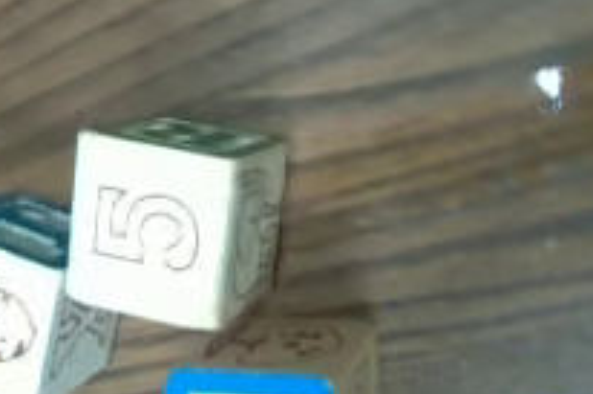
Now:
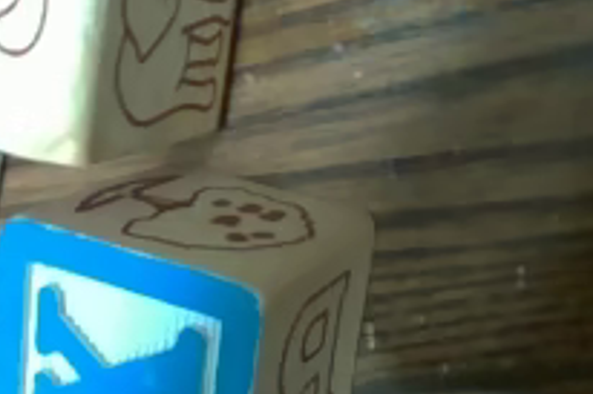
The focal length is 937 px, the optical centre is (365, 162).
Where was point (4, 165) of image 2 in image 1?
[119, 313]
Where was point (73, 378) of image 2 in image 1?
out of view
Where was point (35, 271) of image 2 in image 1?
out of view
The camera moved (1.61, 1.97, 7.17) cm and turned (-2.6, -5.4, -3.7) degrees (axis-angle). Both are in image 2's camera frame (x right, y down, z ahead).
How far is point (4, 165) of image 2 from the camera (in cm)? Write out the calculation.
In image 1: (119, 313)
Lens distortion: small
With the camera's turn undone = (119, 313) rotated by (2.6, 5.4, 3.7) degrees = (205, 254)
Parallax in x = 205 - 4 = 201 px
Pixels from centre = 205 - 365 = -160 px
Depth = (focal length × move right - pixels from centre × move ahead) / parallax = (937 × 1.61 - (-160) × 7.17) / 201 = (1508.57 - (-1147.2)) / 201 = 2655.77 / 201 = 13.2 cm
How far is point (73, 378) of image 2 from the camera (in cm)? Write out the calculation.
In image 1: out of view, so can't triangulate
Estimated depth ≈ 9.0 cm
